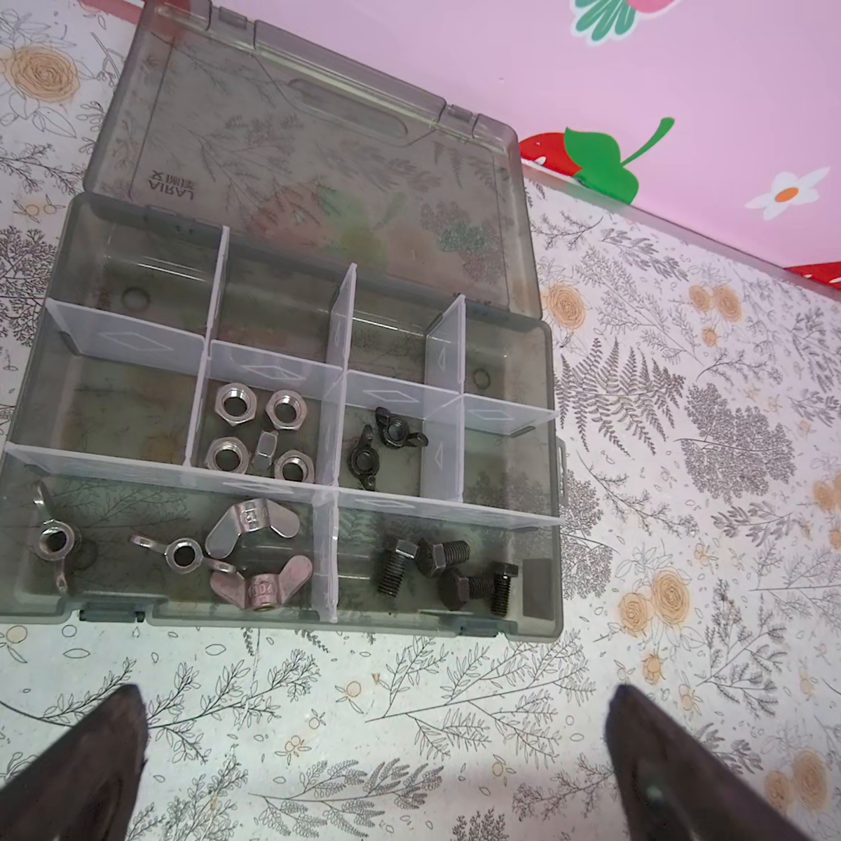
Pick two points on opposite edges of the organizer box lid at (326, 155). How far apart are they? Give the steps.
True size ≈ 30.3 cm
Edges: (117, 86), (527, 222)
Size in pixels = √((527 − 117)² + (222 − 86)²) = 432 px
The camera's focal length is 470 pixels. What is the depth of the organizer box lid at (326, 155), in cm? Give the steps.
Distance from the camera = focal length × true size ÷ size in pixels = 470 × 30.3 ÷ 432 = 33.0 cm
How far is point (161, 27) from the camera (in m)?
0.34
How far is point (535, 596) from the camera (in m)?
0.30
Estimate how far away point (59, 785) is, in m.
0.07
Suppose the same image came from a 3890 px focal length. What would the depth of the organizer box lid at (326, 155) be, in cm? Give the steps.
Distance from the camera = focal length × true size ÷ size in pixels = 3890 × 30.3 ÷ 432 = 272.8 cm
